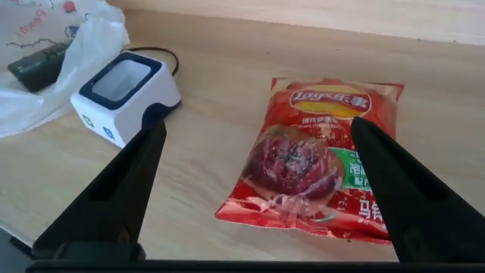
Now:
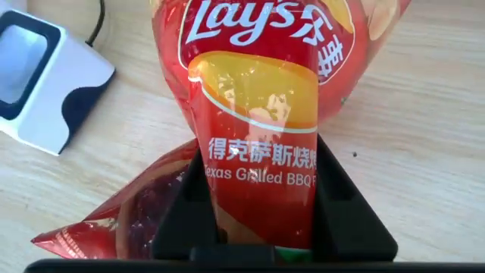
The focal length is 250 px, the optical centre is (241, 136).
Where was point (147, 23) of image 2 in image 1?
[207, 76]
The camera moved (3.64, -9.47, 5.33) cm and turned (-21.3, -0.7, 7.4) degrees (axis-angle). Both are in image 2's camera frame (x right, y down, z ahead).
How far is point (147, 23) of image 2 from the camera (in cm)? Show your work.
Same point in image 1: (207, 76)
Lens distortion: small
Corrected for the turn = (207, 76) rotated by (21.3, 0.7, -7.4) degrees = (189, -31)
Parallax in y = -31 - 23 = -54 px
Pixels from centre = -31 - 136 = -167 px
Depth = (focal length * move down - pixels from centre * move ahead) / parallax = (250 * (-9.47) - (-167) * 5.33) / (-54) = (-2367.5 - (-890.11)) / (-54) = -1477.39 / (-54) = 27.4 cm
